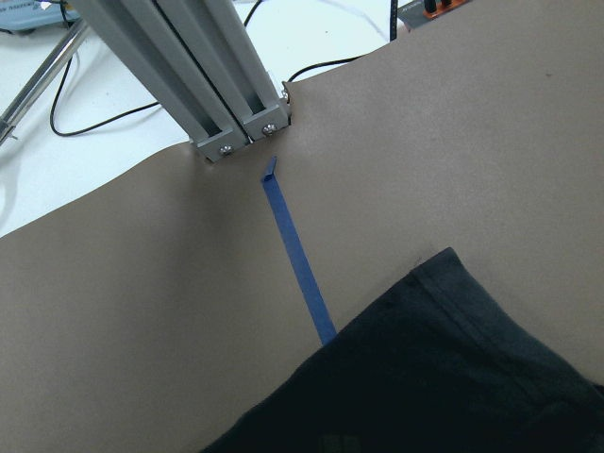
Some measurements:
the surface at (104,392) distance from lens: 26.5 centimeters
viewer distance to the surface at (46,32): 59.8 centimeters
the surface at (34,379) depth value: 28.1 centimeters
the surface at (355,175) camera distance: 27.5 centimeters
